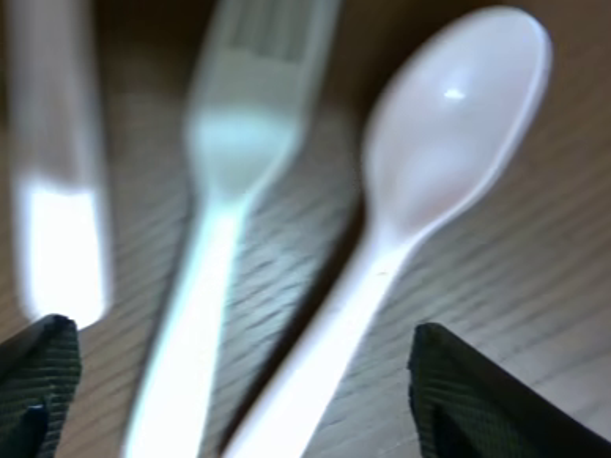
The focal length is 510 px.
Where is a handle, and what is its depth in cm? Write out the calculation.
Position in the image: (174, 397)
Endpoints: (161, 327), (219, 341)
Apparent size = √((219 − 161)² + (341 − 327)²) = 60 px
Physical size ≈ 1.7 cm
Distance from the camera = focal length × physical size / apparent size = 510 × 1.7 / 60 = 14.4 cm
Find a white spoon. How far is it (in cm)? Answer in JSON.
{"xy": [454, 112], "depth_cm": 12.3}
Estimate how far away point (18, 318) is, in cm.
14.6
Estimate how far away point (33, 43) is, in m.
0.119
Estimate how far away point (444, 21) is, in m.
0.116
